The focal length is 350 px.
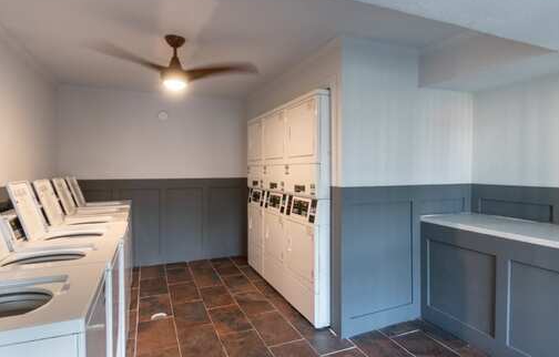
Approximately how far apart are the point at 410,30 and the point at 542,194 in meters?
1.68

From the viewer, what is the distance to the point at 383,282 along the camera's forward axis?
2846 mm

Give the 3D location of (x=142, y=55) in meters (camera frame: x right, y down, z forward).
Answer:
(-1.23, -1.11, 3.26)

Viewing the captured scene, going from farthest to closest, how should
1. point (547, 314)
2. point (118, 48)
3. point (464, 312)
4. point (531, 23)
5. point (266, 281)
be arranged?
point (266, 281) → point (118, 48) → point (464, 312) → point (547, 314) → point (531, 23)

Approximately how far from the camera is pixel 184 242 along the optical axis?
504cm

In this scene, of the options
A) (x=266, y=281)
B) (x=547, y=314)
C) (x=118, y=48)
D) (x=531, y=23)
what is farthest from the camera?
(x=266, y=281)

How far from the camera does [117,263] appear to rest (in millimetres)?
2083

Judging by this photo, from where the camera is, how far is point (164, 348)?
2655mm

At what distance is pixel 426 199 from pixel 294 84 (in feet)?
5.56

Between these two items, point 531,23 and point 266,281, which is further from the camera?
point 266,281

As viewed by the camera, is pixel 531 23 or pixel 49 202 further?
pixel 49 202

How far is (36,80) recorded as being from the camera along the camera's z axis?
366 centimetres

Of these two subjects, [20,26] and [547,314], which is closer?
[547,314]

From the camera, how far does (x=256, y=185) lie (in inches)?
170

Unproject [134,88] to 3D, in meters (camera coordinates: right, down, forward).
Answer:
(-1.83, -1.16, 4.61)

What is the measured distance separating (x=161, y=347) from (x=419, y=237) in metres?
2.27

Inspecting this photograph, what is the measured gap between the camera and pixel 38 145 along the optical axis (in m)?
3.63

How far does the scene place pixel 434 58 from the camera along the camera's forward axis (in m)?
2.82

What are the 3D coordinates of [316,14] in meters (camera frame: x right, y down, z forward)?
(0.26, -1.10, 2.33)

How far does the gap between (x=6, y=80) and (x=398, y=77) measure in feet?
10.2

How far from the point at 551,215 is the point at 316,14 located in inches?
93.6

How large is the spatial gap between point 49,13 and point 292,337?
2897 millimetres
